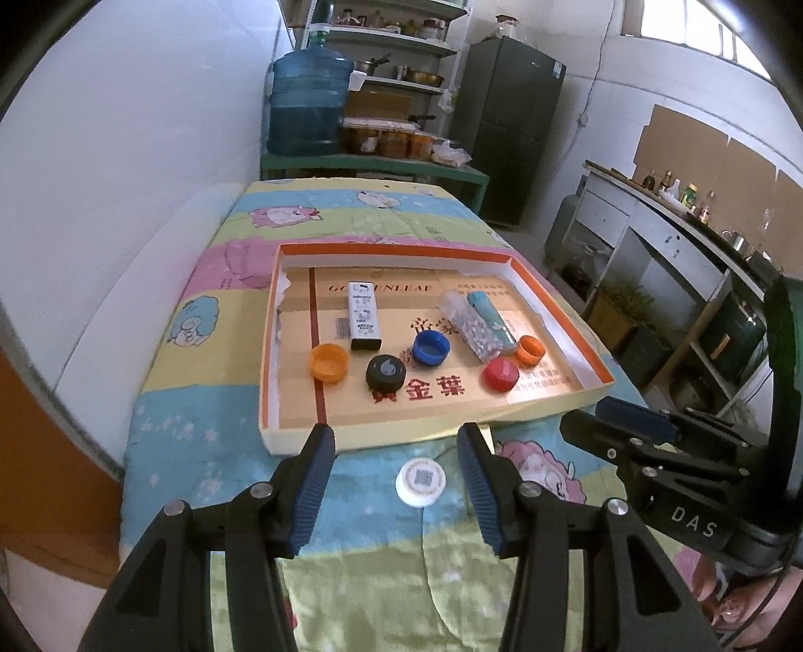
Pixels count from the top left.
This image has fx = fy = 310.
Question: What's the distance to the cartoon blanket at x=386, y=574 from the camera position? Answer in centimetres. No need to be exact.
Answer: roughly 14 cm

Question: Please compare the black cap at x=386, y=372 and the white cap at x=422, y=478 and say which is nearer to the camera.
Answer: the white cap

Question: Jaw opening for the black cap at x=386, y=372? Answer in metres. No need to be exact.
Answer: roughly 0.03 m

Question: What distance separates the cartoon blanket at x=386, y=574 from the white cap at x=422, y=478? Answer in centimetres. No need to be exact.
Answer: roughly 6 cm

